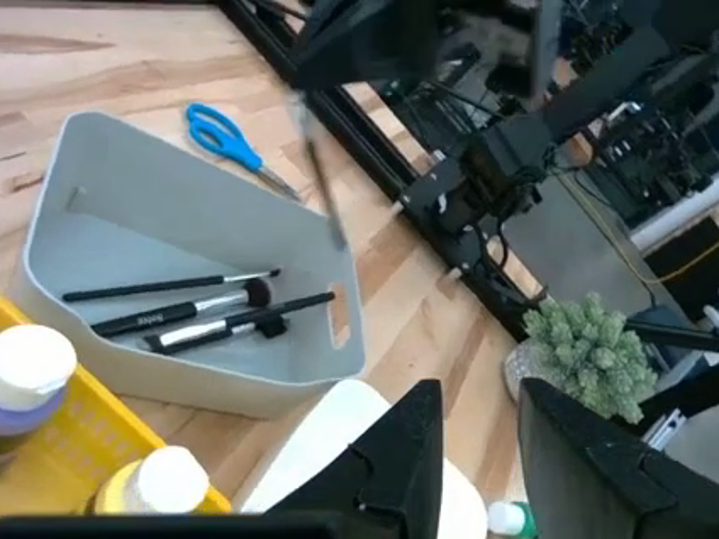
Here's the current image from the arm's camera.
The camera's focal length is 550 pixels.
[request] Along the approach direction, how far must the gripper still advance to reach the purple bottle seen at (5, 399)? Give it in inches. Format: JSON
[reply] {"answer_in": 3.1}
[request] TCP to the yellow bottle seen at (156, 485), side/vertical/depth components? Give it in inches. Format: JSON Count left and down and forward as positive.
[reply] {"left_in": 4.6, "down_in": 3.1, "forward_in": 3.0}
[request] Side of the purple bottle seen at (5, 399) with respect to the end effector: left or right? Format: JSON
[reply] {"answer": "left"}
